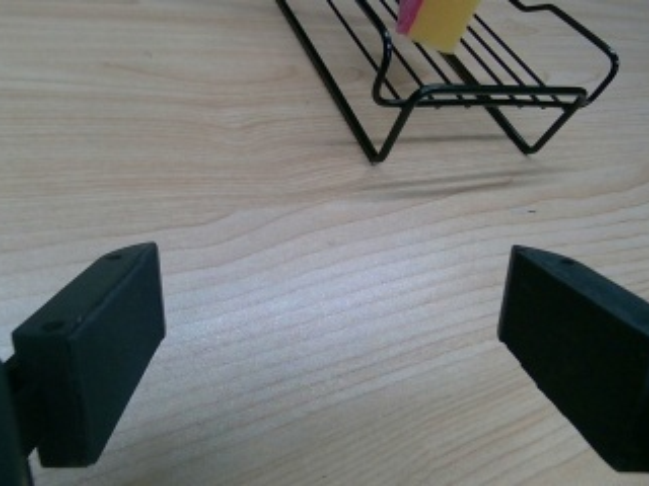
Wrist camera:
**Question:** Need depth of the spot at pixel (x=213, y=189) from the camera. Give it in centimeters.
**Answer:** I'd estimate 17.4 cm.

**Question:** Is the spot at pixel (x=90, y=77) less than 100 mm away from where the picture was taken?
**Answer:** no

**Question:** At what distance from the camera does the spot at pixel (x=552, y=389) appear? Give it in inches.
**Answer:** Its depth is about 3.3 in.

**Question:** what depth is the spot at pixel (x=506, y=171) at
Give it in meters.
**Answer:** The camera is 0.247 m from the spot at pixel (x=506, y=171).

